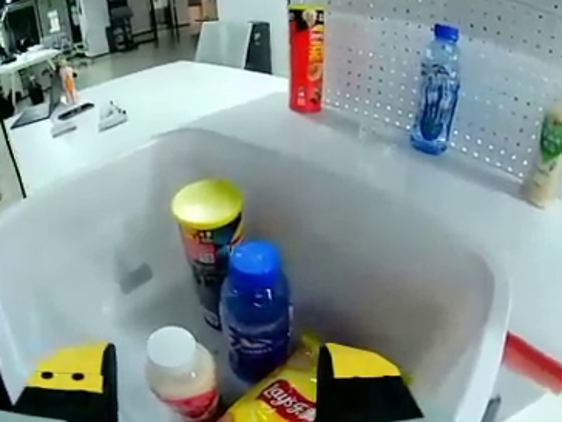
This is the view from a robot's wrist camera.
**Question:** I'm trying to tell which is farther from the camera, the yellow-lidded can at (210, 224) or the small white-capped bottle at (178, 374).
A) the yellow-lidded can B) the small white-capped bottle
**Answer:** A

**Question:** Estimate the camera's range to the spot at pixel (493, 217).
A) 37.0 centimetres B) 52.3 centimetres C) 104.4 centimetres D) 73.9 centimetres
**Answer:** A

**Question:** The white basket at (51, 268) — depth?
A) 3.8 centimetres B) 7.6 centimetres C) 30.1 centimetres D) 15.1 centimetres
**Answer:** C

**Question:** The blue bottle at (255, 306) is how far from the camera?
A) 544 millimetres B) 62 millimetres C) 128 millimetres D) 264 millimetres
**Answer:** D

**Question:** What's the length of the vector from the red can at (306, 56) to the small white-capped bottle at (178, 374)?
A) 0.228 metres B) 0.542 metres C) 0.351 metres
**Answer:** B

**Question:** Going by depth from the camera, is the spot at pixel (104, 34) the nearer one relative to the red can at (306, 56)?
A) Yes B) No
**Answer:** B

